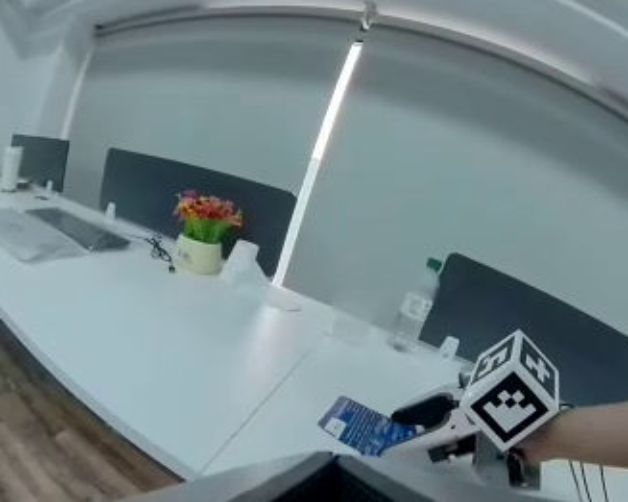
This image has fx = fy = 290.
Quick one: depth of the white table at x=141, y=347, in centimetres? 34.1
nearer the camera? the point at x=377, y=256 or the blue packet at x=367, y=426 blue packet at x=367, y=426
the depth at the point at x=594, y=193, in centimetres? 75.1
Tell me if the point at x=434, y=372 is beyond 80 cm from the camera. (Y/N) N
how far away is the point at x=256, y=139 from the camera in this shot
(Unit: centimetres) 115.2
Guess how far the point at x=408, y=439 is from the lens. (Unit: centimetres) 25.4
